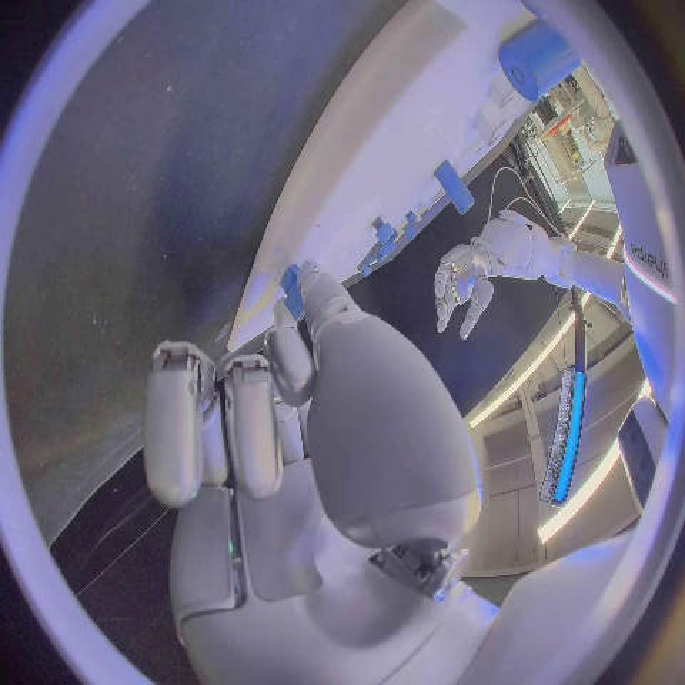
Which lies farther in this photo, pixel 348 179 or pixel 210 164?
pixel 348 179

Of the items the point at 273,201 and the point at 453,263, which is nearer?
the point at 273,201

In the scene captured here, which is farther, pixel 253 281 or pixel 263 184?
pixel 253 281

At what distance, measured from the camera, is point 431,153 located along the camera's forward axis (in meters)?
0.085

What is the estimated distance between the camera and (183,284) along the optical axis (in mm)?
66

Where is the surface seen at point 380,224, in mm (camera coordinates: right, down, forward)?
(31, -65, 122)

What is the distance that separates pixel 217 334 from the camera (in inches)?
5.02

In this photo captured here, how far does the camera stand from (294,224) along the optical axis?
77 mm

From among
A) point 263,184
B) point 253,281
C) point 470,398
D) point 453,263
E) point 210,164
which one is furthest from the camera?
point 470,398

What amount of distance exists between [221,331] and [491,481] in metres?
3.383

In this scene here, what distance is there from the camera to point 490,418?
2.501 metres

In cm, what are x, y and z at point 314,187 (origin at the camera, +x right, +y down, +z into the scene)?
(-0.8, -4.8, 6.5)

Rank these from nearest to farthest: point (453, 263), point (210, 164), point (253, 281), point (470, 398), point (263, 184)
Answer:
point (210, 164)
point (263, 184)
point (253, 281)
point (453, 263)
point (470, 398)

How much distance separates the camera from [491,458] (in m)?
2.193

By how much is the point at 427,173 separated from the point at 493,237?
30.8 centimetres

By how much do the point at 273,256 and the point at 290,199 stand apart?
30mm

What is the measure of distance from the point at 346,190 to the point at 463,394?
58.35 inches

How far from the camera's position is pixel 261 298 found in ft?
0.425

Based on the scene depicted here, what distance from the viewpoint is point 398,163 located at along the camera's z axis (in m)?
0.075

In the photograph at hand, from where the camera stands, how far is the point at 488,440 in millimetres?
2400

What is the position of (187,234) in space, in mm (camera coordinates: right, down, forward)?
(-50, -29, 51)

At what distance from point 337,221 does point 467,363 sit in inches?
54.23

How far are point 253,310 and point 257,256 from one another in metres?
0.047
